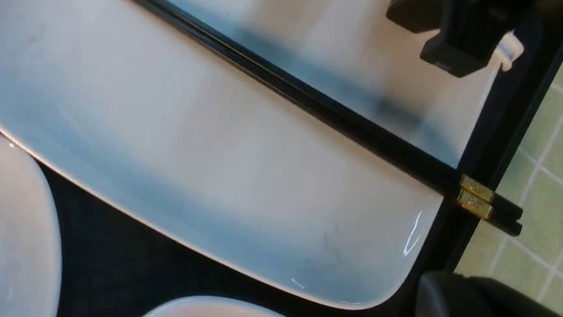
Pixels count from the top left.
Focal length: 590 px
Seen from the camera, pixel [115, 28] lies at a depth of 11.0 in.
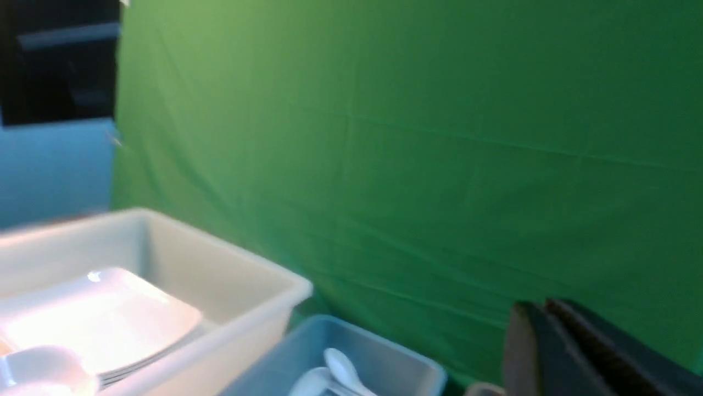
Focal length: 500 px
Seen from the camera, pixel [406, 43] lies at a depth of 26.8 in.
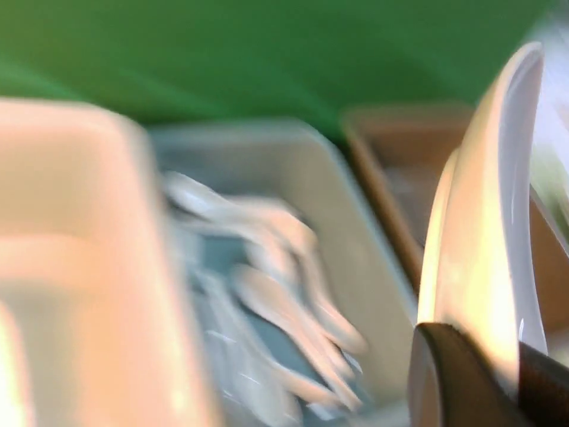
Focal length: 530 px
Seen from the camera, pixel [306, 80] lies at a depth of 20.9 in.
